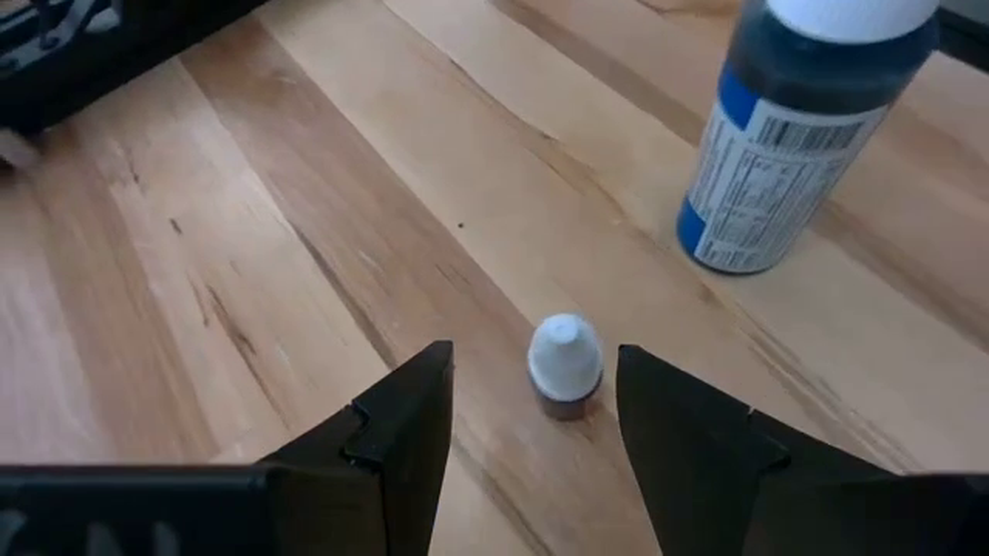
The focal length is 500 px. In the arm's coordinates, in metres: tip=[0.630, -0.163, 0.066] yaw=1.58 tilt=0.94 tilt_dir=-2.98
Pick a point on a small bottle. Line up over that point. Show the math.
Small bottle: pixel (825, 54)
Where the gripper would land: (548, 379)
Offset right in the picture: about 0.057 m
Offset up in the picture: about 0.038 m
Picture right, in the arm's axes = (cos(yaw), sin(yaw)) = (cos(1.58), sin(1.58)) = (-0.009, 1.000)
Picture up, in the arm's axes = (-sin(yaw), cos(yaw)) = (-1.000, -0.009)
Move = offset right * picture right + offset up * picture up = 0.057 * (-0.009, 1.000) + 0.038 * (-1.000, -0.009) = (-0.039, 0.057) m
Target = tip + move = (0.630, -0.163) + (-0.039, 0.057) = (0.591, -0.106) m
Distance to move = sqrt((-0.039)^2 + 0.057^2) = 0.069 m
Already lined up (within 0.02 m)? 0.069 >= 0.02, so no
